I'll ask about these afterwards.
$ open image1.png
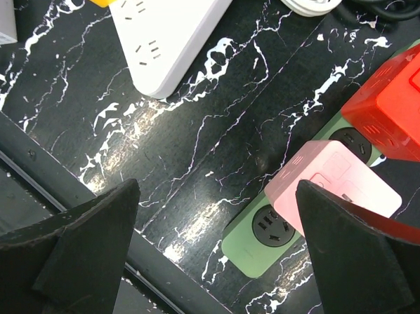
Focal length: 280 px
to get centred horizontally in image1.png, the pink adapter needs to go left.
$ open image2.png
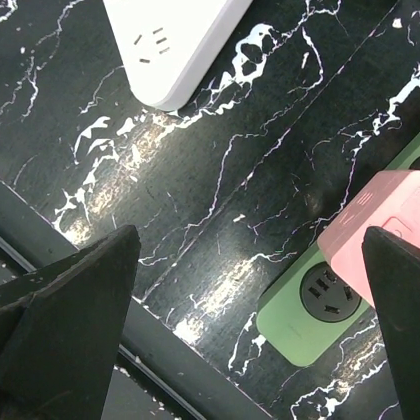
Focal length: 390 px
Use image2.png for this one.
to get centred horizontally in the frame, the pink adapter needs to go left.
